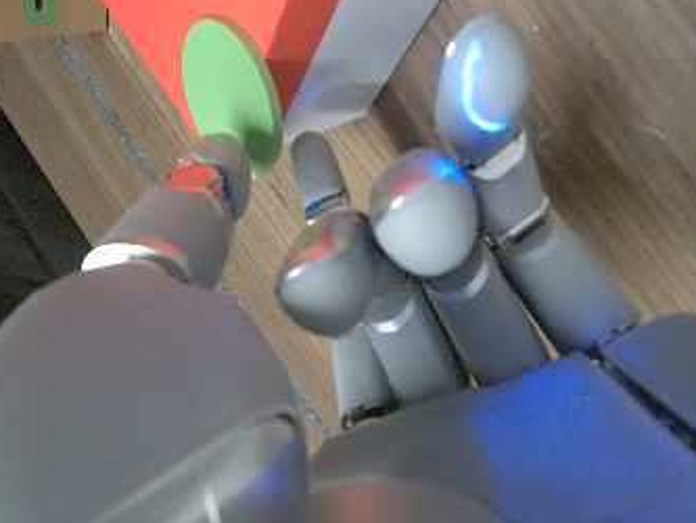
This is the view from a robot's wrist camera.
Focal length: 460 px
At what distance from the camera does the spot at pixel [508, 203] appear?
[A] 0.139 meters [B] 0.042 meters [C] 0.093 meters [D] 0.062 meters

[C] 0.093 meters

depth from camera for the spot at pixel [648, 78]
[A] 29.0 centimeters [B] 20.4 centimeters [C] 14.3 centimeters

[C] 14.3 centimeters

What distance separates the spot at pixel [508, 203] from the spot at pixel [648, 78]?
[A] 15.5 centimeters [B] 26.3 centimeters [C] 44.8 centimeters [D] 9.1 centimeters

[D] 9.1 centimeters

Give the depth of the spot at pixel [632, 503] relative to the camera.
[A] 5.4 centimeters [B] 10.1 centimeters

[A] 5.4 centimeters

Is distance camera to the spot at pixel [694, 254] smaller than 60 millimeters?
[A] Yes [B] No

[B] No

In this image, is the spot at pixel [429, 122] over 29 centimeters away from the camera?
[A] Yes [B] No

[B] No

